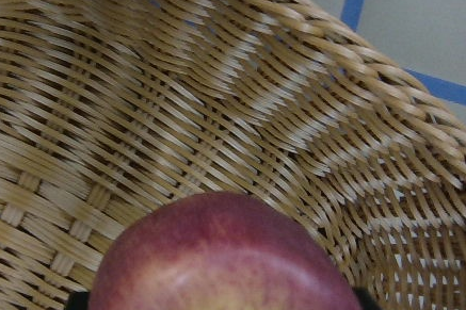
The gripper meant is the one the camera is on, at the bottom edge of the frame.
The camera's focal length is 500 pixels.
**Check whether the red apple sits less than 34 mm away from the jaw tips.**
no

